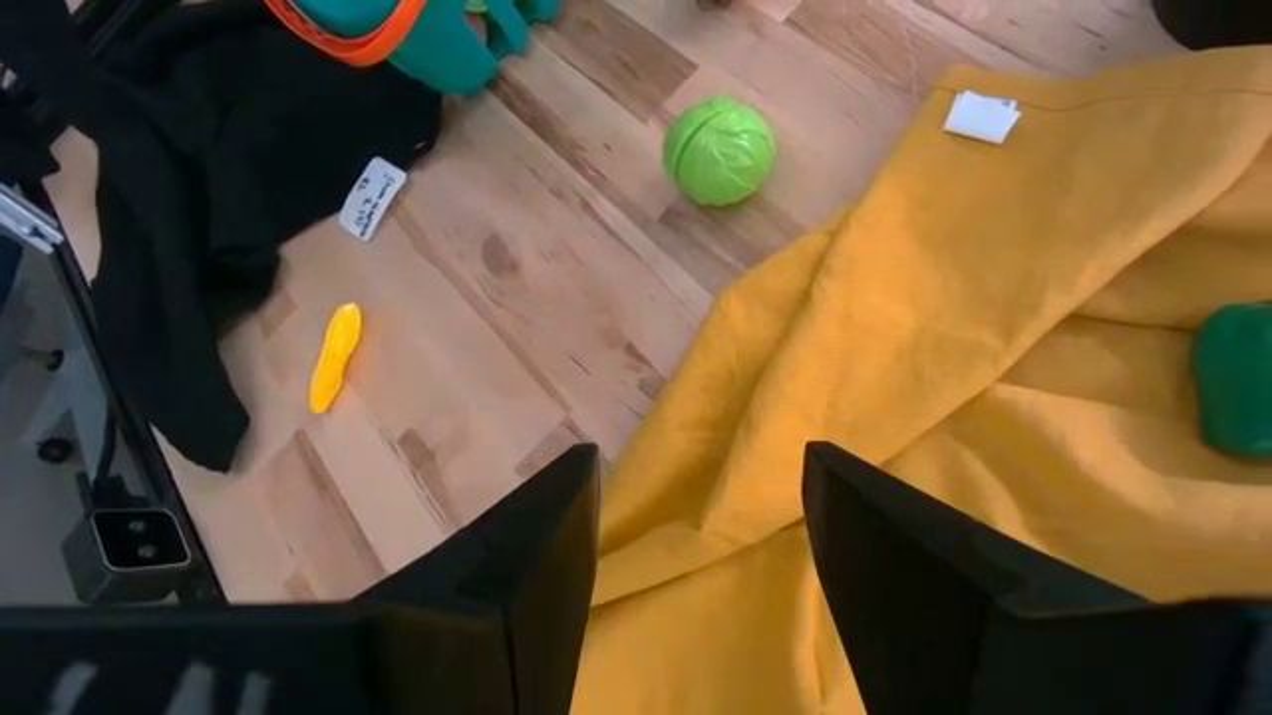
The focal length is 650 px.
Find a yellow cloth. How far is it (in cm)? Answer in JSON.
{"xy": [956, 336], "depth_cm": 25.3}
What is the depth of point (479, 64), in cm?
37.7
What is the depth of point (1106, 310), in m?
0.248
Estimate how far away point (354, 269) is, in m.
0.399
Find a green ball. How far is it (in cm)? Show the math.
Position in the image: (722, 142)
Edges: (682, 189), (758, 113)
Size in the image = sqrt((758 - 682)^2 + (189 - 113)^2) = 107 px
True size: about 4.8 cm
Depth = focal length * true size / size in the image = 650 * 4.8 / 107 = 29.2 cm
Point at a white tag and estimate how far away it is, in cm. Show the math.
Position in the image: (382, 179)
Edges: (350, 231), (391, 165)
Size in the image = sqrt((391 - 350)^2 + (231 - 165)^2) = 78 px
True size: about 4.9 cm
Depth = focal length * true size / size in the image = 650 * 4.9 / 78 = 40.8 cm
